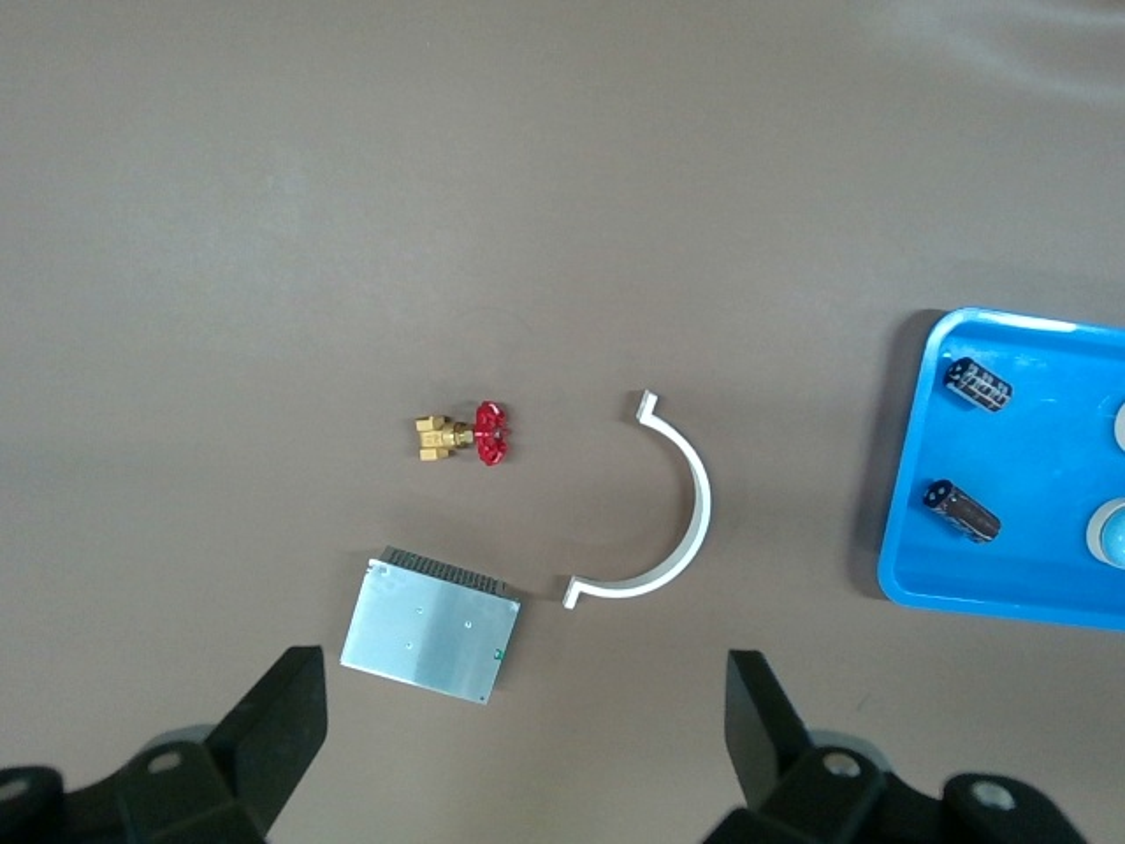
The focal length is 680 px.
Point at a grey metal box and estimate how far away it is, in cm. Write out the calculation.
Position in the image: (431, 623)
Edge pixels: (356, 602), (505, 646)
Apparent span = sqrt((505 - 356)**2 + (646 - 602)**2) = 155 px
Physical span ~ 12.8 cm
Depth = focal length * physical span / apparent span = 680 * 12.8 / 155 = 56.2 cm
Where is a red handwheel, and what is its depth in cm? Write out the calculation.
Position in the image: (489, 431)
Edge pixels: (491, 401), (491, 465)
Apparent span = 465 - 401 = 64 px
Physical span ~ 5.1 cm
Depth = focal length * physical span / apparent span = 680 * 5.1 / 64 = 54.2 cm
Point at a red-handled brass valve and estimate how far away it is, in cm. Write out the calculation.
Position in the image: (443, 435)
Edge pixels: (420, 445), (507, 430)
Apparent span = sqrt((507 - 420)**2 + (445 - 430)**2) = 88 px
Physical span ~ 7.2 cm
Depth = focal length * physical span / apparent span = 680 * 7.2 / 88 = 55.6 cm
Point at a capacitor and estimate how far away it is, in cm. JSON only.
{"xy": [951, 502], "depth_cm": 58.2}
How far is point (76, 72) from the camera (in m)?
0.52
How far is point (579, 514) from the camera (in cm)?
59.9
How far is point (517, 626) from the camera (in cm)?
61.2
